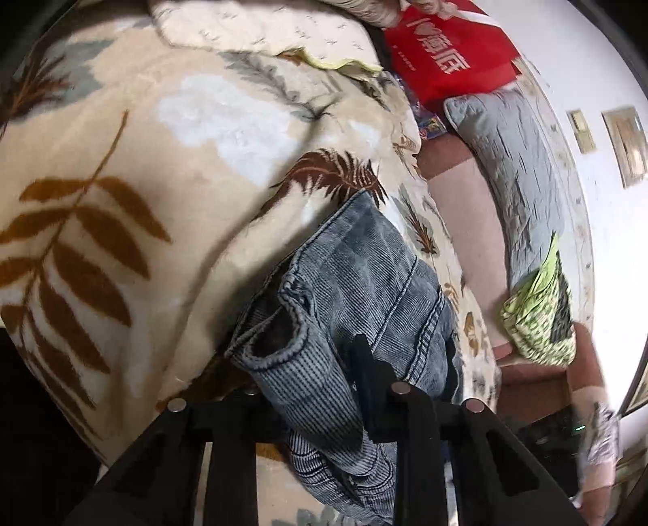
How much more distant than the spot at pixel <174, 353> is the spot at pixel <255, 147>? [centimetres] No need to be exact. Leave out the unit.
5
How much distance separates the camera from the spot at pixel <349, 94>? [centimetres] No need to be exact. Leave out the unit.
20
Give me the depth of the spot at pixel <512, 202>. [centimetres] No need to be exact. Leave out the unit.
50
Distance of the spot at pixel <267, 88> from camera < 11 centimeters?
No.
